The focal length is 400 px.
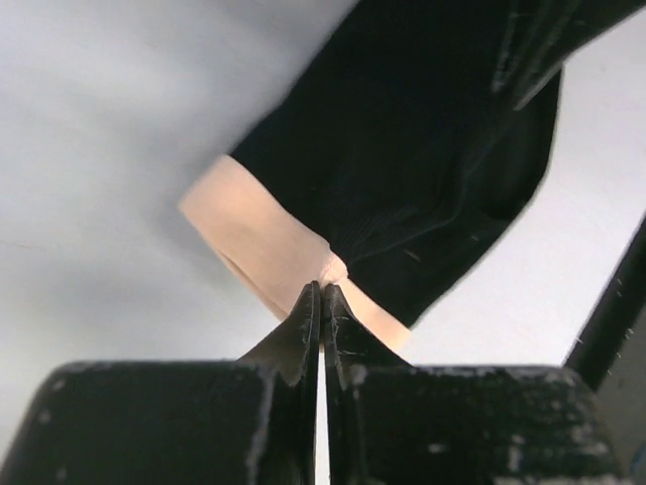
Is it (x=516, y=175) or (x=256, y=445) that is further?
(x=516, y=175)

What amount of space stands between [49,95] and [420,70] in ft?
0.665

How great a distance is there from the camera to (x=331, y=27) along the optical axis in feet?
0.751

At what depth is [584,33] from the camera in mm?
110

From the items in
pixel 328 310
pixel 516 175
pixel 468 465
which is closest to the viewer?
pixel 468 465

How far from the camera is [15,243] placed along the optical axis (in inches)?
8.55

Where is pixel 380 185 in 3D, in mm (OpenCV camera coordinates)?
(28, -31, 203)

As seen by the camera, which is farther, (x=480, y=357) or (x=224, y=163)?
(x=480, y=357)

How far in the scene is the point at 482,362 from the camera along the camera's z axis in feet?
0.900

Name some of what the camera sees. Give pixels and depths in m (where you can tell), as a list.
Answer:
- black cloth [424,152]: 0.210 m
- cream band [252,227]

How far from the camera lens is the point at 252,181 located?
0.719ft

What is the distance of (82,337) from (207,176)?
4.76 inches

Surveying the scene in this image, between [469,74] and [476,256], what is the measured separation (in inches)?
4.38

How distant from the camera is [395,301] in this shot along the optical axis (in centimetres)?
25.2

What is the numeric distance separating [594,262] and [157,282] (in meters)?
0.294

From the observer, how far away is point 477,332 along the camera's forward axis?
0.271 metres

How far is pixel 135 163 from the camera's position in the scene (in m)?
0.222

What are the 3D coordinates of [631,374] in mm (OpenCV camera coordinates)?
(228, 96, 292)
